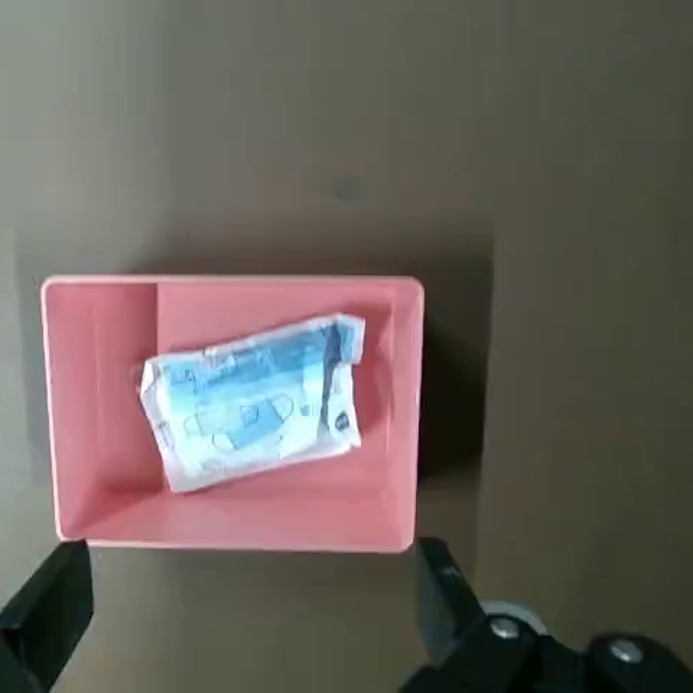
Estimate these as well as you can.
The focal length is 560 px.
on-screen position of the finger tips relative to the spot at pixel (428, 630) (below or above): above
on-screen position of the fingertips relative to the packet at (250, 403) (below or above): below
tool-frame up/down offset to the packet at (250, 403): 0.05 m down
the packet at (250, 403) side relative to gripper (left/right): left
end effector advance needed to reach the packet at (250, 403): 0.40 m
